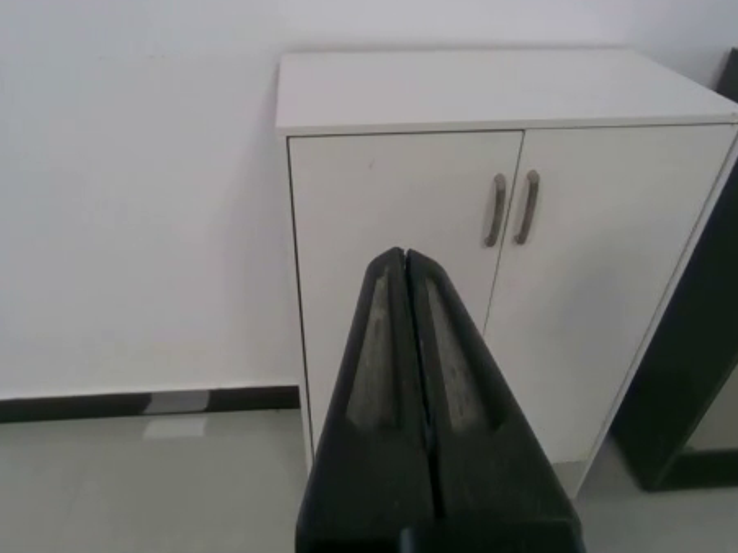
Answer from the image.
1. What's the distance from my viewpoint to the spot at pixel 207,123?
That's 804mm.
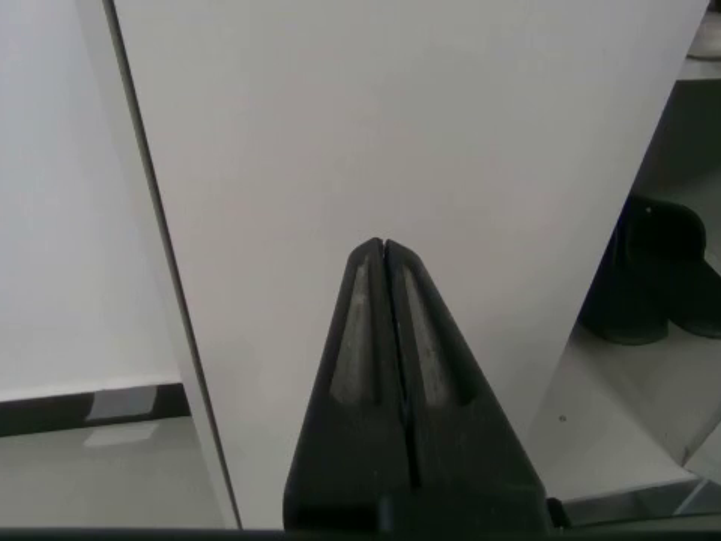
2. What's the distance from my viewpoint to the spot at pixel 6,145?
That's 479mm.
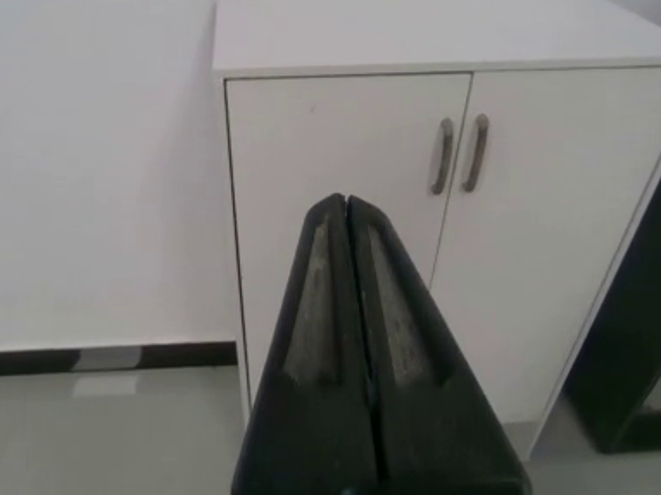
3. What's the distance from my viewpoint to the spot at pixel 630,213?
That's 765mm.
